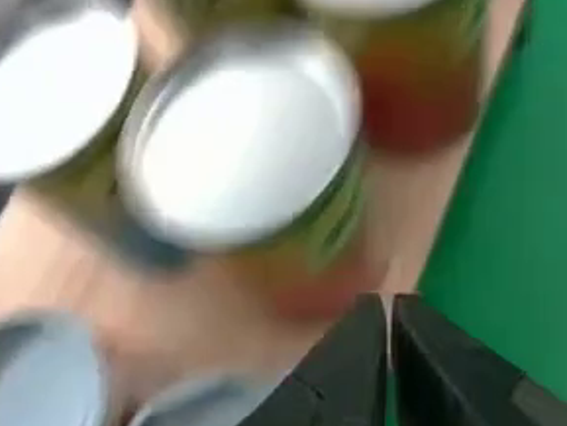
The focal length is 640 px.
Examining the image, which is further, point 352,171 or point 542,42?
point 542,42

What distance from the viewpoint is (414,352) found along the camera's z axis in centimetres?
8.3

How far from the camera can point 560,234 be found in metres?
0.277

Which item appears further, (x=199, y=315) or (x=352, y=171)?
(x=199, y=315)

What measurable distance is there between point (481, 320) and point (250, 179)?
149 millimetres

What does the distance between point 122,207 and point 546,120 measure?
0.204 metres

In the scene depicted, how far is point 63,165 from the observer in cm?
19.1

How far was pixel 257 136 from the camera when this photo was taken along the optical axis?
0.571 feet

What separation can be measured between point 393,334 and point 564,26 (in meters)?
0.286

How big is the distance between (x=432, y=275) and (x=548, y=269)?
0.166ft

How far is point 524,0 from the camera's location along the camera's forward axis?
284 mm

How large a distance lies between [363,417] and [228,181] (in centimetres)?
11.3

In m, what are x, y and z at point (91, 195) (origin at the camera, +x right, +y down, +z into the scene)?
(-0.061, -0.006, 0.208)

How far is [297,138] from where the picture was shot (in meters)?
0.171

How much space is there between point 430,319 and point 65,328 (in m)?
0.159

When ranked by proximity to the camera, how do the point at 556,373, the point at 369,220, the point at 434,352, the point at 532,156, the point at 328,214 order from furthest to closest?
the point at 532,156 > the point at 556,373 > the point at 369,220 > the point at 328,214 > the point at 434,352

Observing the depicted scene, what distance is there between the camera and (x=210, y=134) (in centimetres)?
17.8

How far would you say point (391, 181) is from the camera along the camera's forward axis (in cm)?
26.6

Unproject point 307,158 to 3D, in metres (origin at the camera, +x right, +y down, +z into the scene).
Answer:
(0.007, -0.014, 0.168)

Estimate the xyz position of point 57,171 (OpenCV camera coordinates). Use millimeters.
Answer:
(-66, -12, 193)

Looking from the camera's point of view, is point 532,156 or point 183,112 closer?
point 183,112

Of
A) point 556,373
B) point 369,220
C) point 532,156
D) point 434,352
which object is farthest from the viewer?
point 532,156

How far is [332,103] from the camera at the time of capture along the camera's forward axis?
17.2 centimetres
